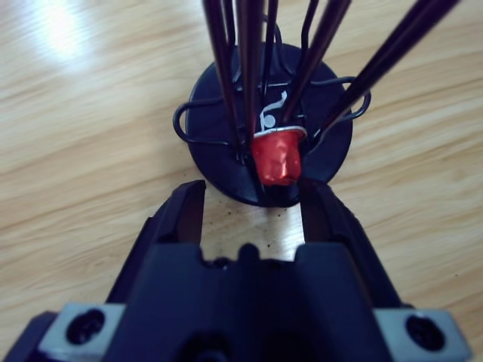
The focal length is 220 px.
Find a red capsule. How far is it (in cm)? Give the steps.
Pixel: (277, 157)
Edges: (278, 127), (278, 185)
Apparent span = 185 - 127 = 58 px
Physical span ≈ 2.9 cm
Depth = focal length * physical span / apparent span = 220 * 2.9 / 58 = 11.0 cm
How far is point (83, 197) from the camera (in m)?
0.151
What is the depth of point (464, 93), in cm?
15.8
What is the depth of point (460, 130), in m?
0.156
